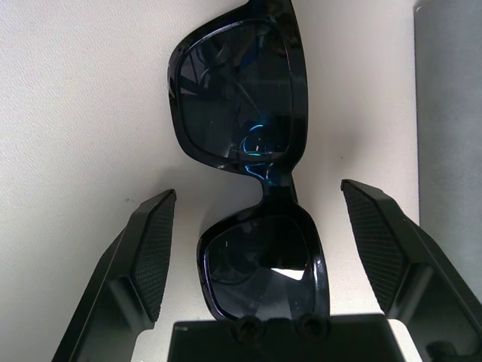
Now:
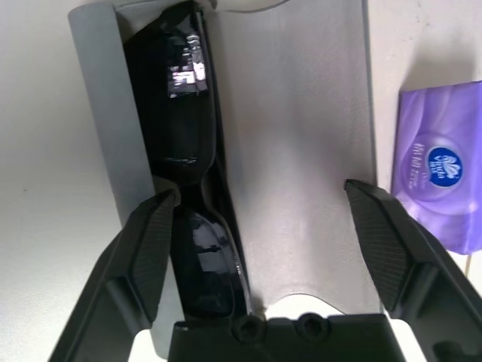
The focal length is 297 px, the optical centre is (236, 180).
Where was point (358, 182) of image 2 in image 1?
on the gripper
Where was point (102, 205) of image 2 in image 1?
[397, 197]
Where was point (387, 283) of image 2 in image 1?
on the gripper
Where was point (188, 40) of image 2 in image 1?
moved
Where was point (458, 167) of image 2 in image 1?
out of view
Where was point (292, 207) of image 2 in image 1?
out of view
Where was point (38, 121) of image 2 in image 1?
[364, 116]
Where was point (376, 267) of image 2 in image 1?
on the gripper
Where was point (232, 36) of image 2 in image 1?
out of view
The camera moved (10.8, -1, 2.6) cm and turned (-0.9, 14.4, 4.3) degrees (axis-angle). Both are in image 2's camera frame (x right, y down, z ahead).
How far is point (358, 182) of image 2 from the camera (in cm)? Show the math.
In image 1: it moves with the camera, so can't triangulate
Estimated depth ≈ 11.9 cm
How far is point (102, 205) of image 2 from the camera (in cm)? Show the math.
In image 1: (397, 197)
Lens distortion: small
With the camera's turn undone = (397, 197) rotated by (0.9, -14.4, -4.3) degrees = (311, 183)
Shift in x = 311 - 102 = 209 px
Pixels from centre = 311 - 236 = 75 px
Depth = (focal length × move right - pixels from centre × move ahead) / shift = (297 × 10.8 - 75 × 2.6) / 209 = (3207.6 - 195) / 209 = 3012.6 / 209 = 14.4 cm
